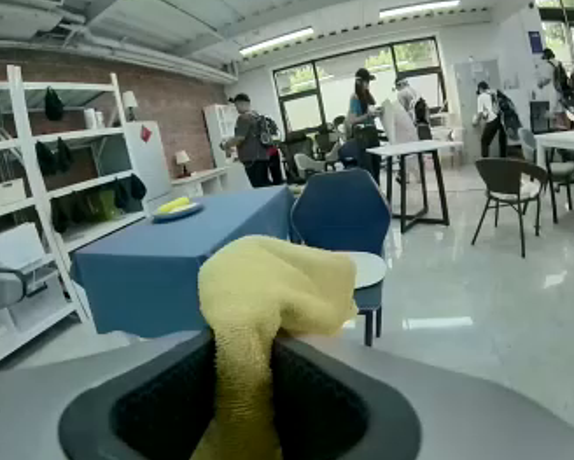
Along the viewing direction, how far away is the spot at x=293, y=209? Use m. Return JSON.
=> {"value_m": 1.30}
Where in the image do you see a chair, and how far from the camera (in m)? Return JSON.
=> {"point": [349, 219], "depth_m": 1.23}
